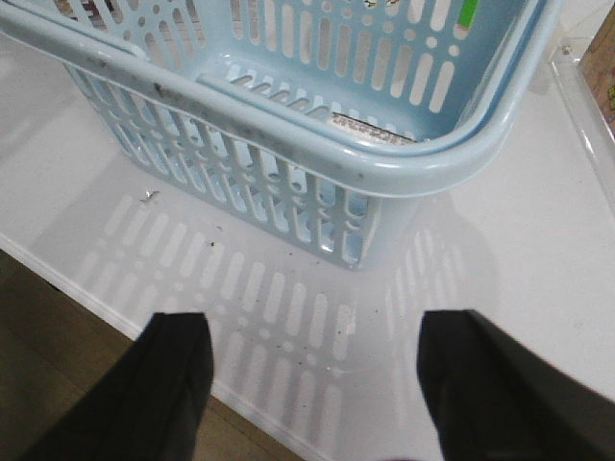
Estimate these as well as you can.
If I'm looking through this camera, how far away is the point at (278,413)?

0.329 metres

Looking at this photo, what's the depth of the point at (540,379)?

0.080 metres

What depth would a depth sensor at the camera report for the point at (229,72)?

0.487 metres

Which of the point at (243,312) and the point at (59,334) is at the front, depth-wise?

the point at (243,312)

